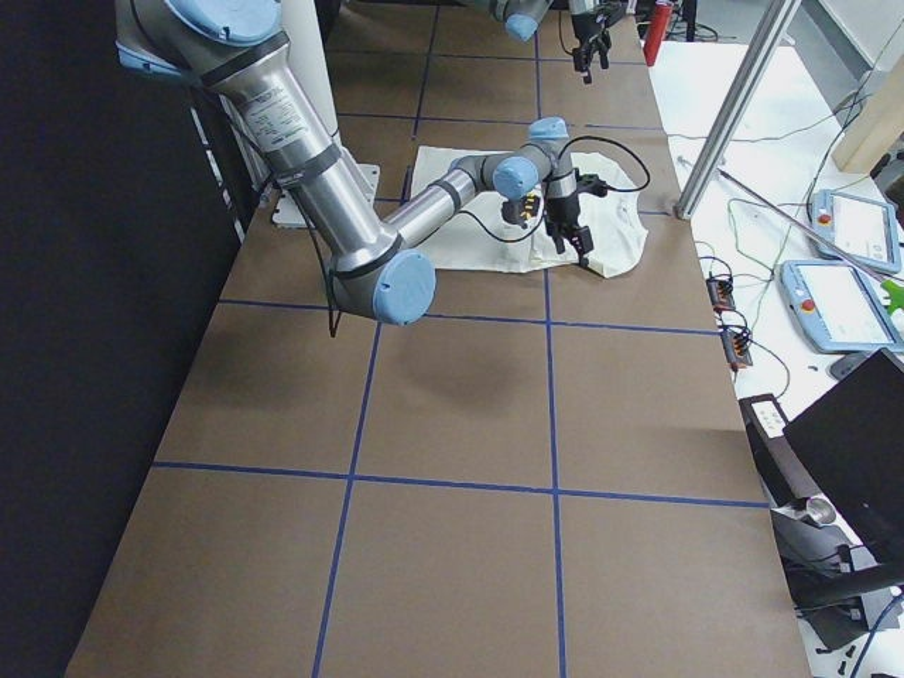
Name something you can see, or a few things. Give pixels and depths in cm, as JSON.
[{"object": "black monitor on stand", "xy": [832, 473], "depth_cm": 92.7}, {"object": "wooden board", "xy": [876, 127], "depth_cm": 159.5}, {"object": "red fire extinguisher", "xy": [658, 23], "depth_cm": 197.1}, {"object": "aluminium frame post", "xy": [774, 23], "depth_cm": 101.6}]
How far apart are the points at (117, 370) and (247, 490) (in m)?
0.331
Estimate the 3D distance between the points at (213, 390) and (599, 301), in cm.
90.9
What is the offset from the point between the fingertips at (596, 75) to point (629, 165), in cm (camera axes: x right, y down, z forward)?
13.2, 21.3, 12.3
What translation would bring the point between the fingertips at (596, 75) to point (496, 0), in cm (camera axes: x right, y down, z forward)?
-28.4, -17.1, -5.8
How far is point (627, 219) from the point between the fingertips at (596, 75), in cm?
41.3
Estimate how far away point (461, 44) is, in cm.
198.6
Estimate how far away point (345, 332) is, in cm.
121.9
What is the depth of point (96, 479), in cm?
94.2
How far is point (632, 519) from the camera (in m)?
0.976
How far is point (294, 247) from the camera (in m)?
1.372
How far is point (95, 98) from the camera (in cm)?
85.4
